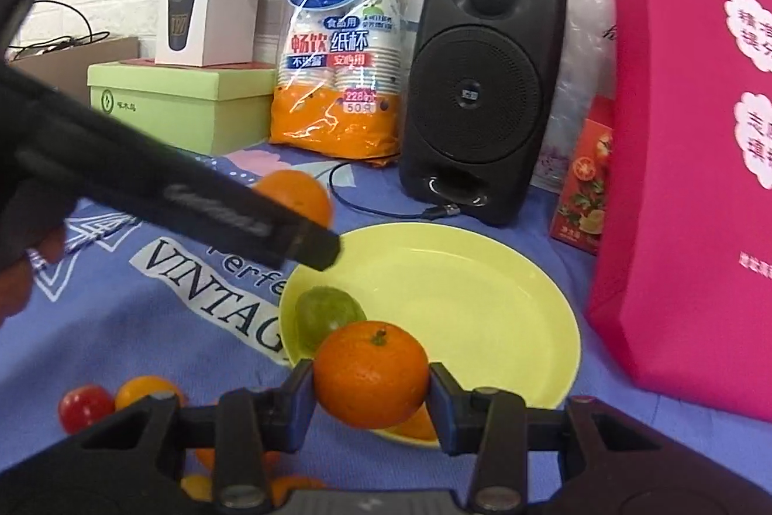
Does the largest orange seen at (x=369, y=368) lie farther from the camera than the green fruit seen at (x=323, y=310), or closer to it?
Closer.

Does sliding the largest orange seen at (x=369, y=368) across to the yellow plate seen at (x=482, y=310) bring it closer to the camera or take it farther from the camera?
Farther.

width of the largest orange seen at (x=369, y=368) more than 0.02 m? Answer yes or no.
Yes.

Right or left? Which way must the blue printed cloth seen at (x=106, y=318) be moved for it to appear horizontally centred in the photo?
Right.

Can you tell me if the green fruit seen at (x=323, y=310) is right or left of the blue printed cloth seen at (x=106, y=318) in this shot?
Right.

